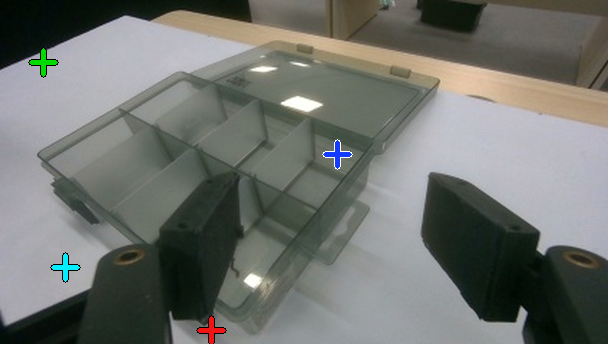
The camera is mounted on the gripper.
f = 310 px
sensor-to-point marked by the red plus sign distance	6.6 inches
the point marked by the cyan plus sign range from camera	7.9 inches
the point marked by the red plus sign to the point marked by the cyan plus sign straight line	4.4 inches
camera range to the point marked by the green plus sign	16.1 inches
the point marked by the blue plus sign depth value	9.0 inches
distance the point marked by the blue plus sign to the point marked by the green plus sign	17.0 inches
